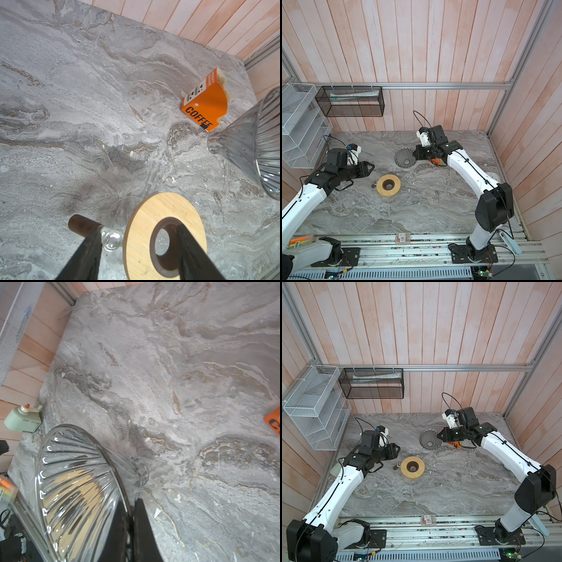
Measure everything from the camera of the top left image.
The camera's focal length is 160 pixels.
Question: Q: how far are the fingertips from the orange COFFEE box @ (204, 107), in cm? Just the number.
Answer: 38.5

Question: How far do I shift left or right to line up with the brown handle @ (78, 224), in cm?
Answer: left by 8.0

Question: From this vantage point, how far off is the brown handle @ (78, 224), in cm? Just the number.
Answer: 21.5

